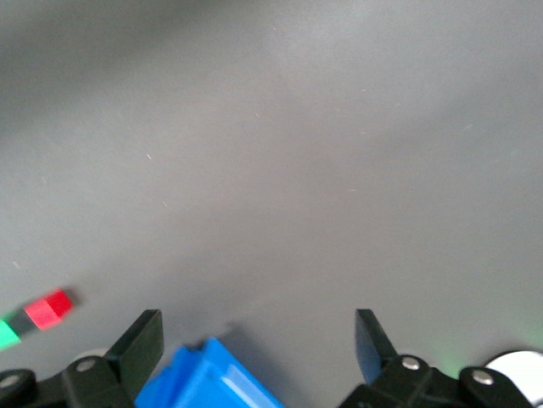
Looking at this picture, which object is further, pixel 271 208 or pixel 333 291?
pixel 333 291

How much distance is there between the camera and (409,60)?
43.9 centimetres

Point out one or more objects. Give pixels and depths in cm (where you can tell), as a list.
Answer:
- red cube (47, 308): 45.9 cm
- green cube (7, 334)

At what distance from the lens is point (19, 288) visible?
48.4 cm

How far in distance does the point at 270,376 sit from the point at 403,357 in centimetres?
52.6

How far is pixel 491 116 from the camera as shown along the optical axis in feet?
1.543

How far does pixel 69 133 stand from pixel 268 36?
0.289m

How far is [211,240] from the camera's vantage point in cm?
48.9

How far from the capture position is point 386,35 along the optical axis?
0.428m

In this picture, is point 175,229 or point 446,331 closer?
point 175,229

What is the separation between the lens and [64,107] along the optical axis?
0.420 metres

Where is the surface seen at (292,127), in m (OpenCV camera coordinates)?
(0.026, -0.106, 0.451)

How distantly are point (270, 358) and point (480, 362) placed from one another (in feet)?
1.285

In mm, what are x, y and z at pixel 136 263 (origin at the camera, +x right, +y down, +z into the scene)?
(-205, 86, 489)

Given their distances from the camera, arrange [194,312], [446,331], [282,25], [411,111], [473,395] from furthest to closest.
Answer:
[446,331] > [194,312] > [411,111] > [282,25] > [473,395]

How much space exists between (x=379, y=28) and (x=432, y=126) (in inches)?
6.03

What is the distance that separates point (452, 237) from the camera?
521mm

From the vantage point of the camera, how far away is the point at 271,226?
19.29 inches
